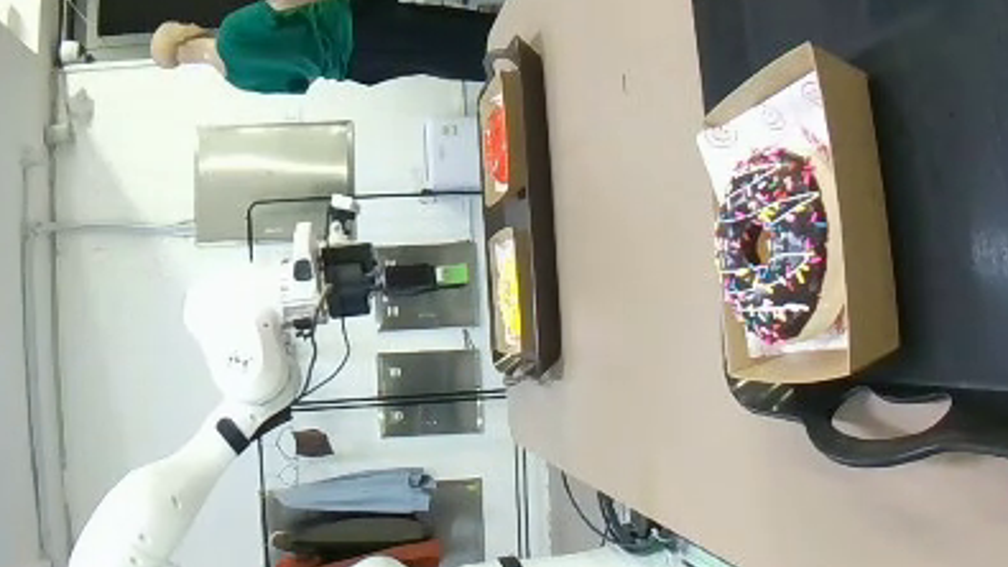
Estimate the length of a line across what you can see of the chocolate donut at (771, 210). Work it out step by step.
Real size ~ 8.9 cm
Edge pixels: (771, 151), (771, 343)
Apparent size = 343 - 151 = 192 px
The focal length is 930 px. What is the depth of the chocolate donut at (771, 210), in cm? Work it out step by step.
Depth = focal length * real size / apparent size = 930 * 8.9 / 192 = 43.1 cm
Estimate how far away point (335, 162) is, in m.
4.408
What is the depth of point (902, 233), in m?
0.356
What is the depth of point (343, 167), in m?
4.411
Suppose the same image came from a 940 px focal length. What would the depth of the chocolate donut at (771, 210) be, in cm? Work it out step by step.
Depth = focal length * real size / apparent size = 940 * 8.9 / 192 = 43.6 cm
